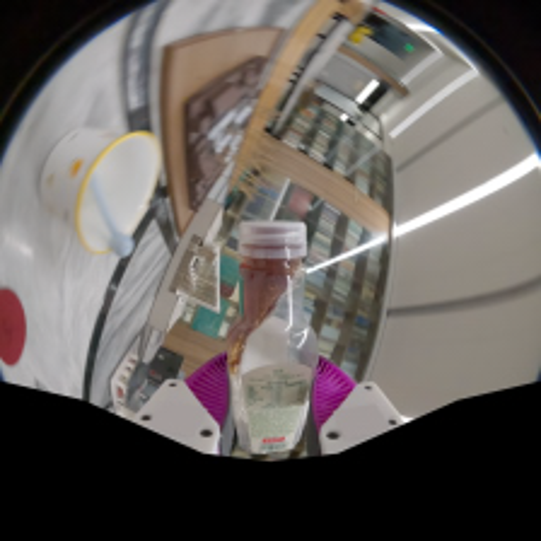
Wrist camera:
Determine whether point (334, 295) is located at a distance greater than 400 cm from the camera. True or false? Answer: false
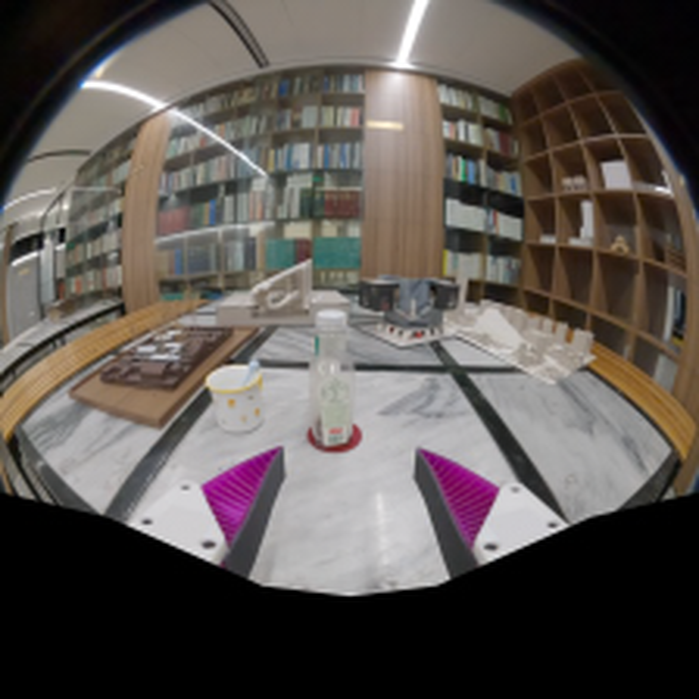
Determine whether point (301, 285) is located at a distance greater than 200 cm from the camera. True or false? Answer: false
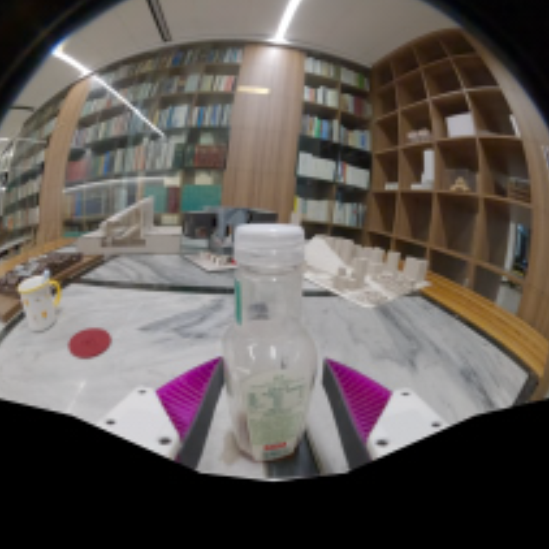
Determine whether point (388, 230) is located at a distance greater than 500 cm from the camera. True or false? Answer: false
